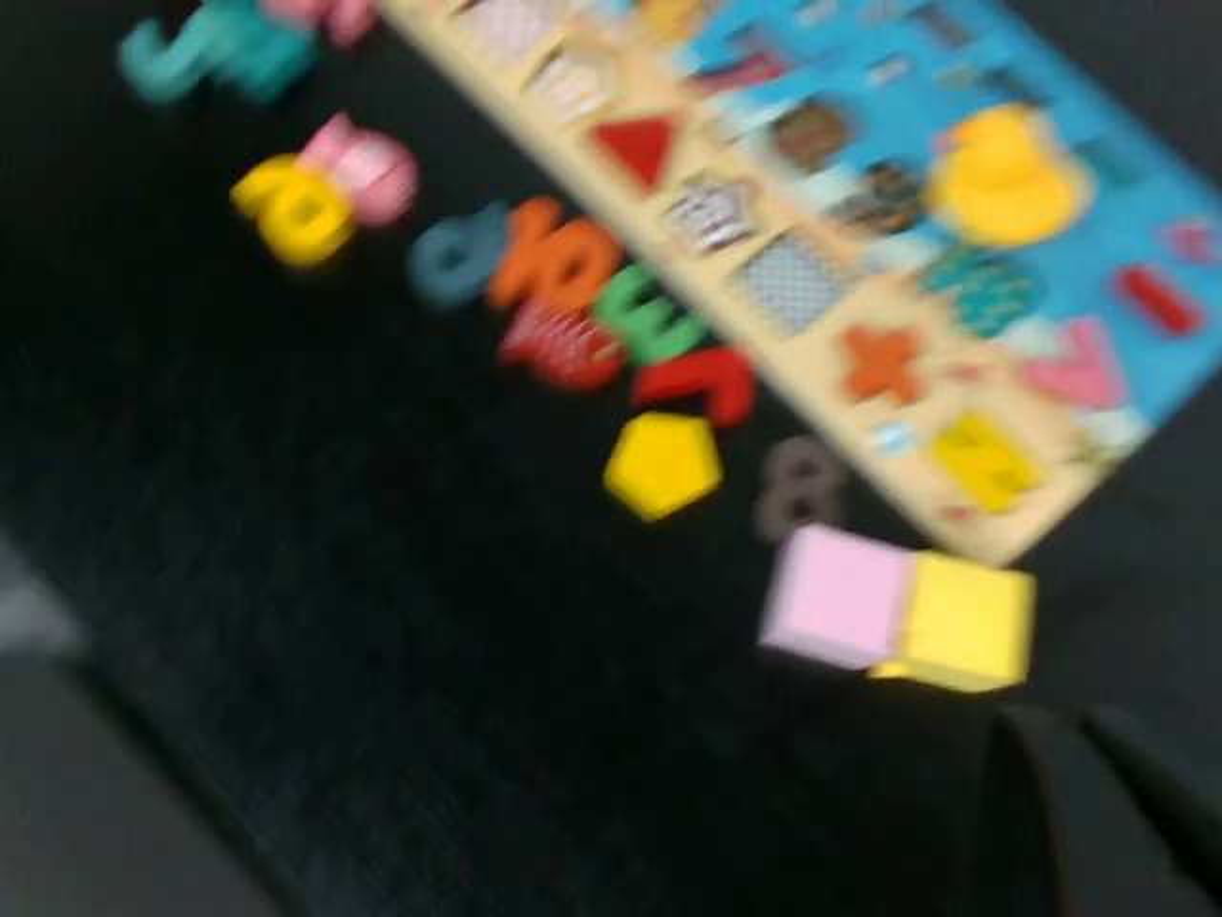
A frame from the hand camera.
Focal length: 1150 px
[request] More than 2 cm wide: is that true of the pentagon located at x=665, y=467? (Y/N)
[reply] Y
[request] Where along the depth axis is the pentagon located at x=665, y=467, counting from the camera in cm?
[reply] 39.9 cm
